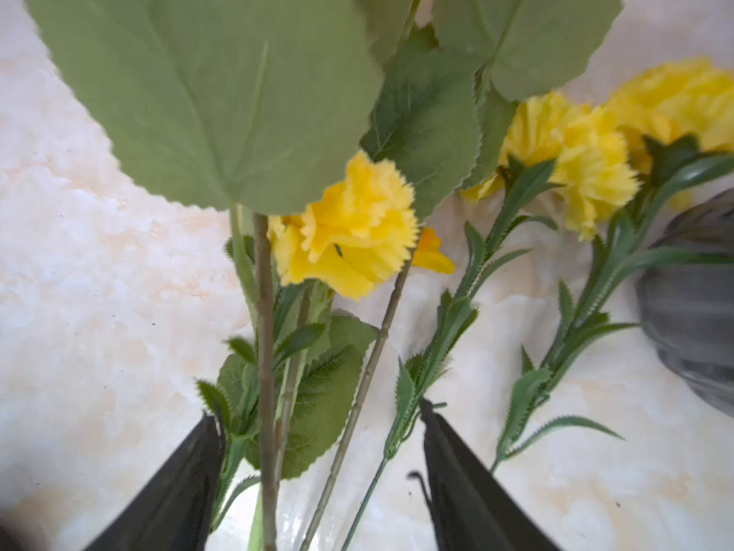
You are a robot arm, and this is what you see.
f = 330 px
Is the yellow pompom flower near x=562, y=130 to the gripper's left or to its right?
Right
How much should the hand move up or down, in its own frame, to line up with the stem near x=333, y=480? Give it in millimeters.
99 mm down
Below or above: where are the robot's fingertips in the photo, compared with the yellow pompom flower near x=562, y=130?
Below
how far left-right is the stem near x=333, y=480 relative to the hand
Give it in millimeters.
6 mm right
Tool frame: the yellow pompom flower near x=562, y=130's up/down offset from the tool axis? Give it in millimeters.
70 mm up
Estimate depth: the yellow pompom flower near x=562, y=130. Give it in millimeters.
About 135 mm
